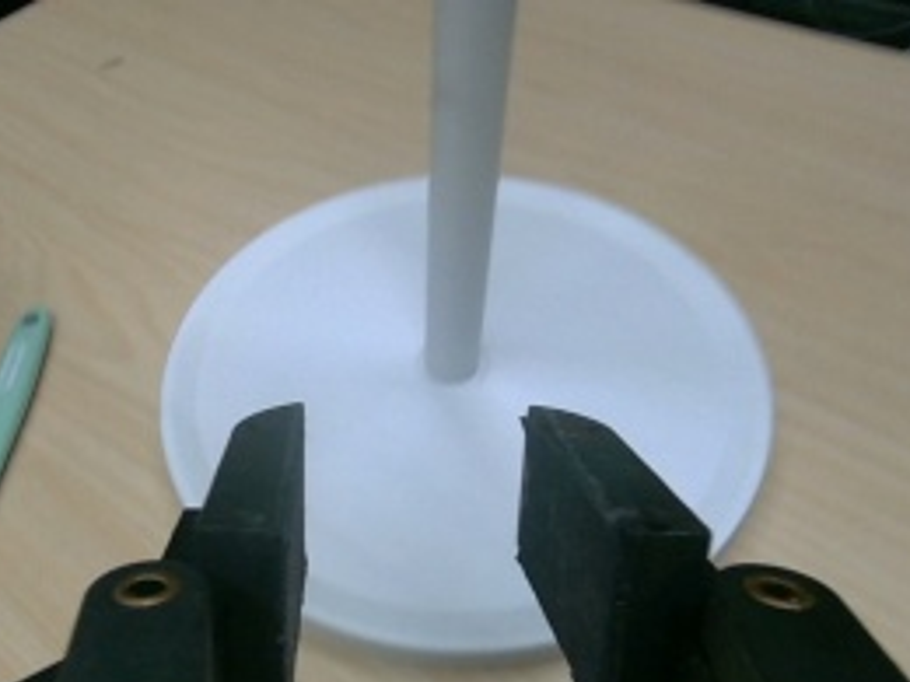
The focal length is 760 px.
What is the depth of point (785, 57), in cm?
38.0
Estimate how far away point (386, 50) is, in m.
0.418
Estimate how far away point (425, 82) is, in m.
0.396
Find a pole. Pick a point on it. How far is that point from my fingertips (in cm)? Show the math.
Where the fingertips would meet: pixel (408, 463), depth ~ 11.2 cm
Pole: pixel (467, 173), depth ~ 19.7 cm
Ahead = object depth - fingertip depth = 19.7 - 11.2 = 8.5 cm
Right of the fingertips ~ 2.2 cm
Down from the fingertips ~ -7.0 cm
Straight-line distance = sqrt(ahead**2 + right**2 + down**2) = sqrt(8.5**2 + 2.2**2 + (-7.0)**2) = 11.2 cm
